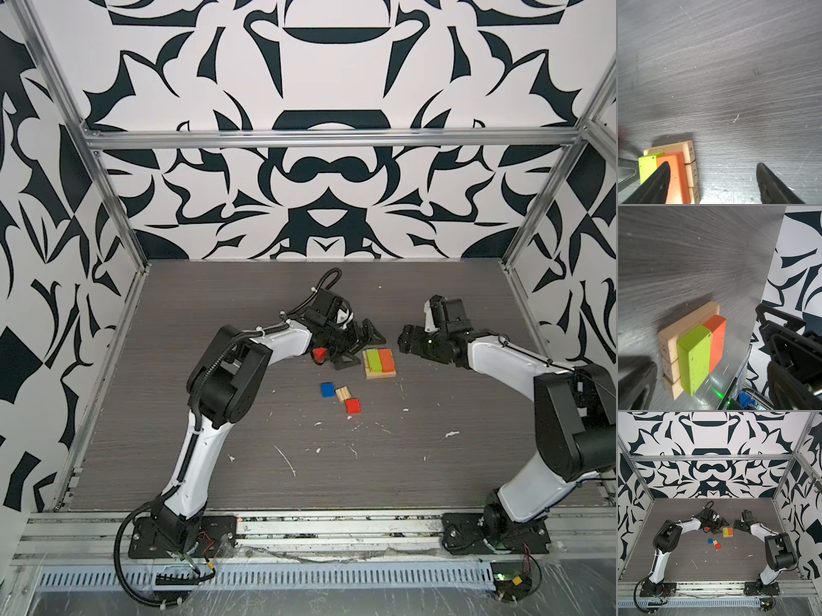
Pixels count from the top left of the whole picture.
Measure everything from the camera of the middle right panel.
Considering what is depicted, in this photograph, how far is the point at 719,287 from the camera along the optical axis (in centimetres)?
15.4

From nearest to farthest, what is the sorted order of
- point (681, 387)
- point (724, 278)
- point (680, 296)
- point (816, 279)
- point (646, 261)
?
point (646, 261) → point (680, 296) → point (681, 387) → point (724, 278) → point (816, 279)

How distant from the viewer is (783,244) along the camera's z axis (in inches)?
18.49

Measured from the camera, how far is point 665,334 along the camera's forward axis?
89 mm

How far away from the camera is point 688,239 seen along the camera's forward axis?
8.7 centimetres

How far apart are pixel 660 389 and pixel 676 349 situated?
0.054m

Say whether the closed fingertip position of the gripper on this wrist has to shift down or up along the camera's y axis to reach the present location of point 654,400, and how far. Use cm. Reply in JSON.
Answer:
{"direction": "down", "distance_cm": 3.7}

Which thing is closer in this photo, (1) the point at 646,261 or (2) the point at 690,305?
(1) the point at 646,261

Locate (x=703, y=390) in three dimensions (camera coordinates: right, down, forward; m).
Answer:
(-0.033, 0.145, 0.219)

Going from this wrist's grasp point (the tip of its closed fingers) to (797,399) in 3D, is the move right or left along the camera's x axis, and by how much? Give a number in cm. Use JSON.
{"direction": "right", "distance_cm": 5.1}

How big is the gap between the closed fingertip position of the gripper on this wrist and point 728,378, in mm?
345

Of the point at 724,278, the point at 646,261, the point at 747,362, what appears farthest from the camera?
the point at 747,362

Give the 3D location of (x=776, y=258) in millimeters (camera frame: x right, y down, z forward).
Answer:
(234, -196, 495)

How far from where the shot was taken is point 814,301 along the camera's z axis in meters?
0.478

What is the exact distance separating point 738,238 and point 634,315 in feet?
0.503

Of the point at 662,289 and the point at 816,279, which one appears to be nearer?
the point at 662,289

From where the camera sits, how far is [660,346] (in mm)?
94

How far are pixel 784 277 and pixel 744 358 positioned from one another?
390 mm

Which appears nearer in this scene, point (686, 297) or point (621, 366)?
point (621, 366)

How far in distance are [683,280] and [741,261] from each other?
0.129 meters

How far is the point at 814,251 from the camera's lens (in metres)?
0.434

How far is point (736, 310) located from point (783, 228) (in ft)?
1.351

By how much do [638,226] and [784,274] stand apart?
0.548 metres

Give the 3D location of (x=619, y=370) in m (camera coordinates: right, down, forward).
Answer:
(-0.066, 0.038, 0.071)

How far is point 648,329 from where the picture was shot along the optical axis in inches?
3.17

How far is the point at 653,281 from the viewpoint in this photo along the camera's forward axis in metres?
0.073

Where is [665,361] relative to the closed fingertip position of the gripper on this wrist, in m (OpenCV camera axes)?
(-0.039, -0.004, 0.002)
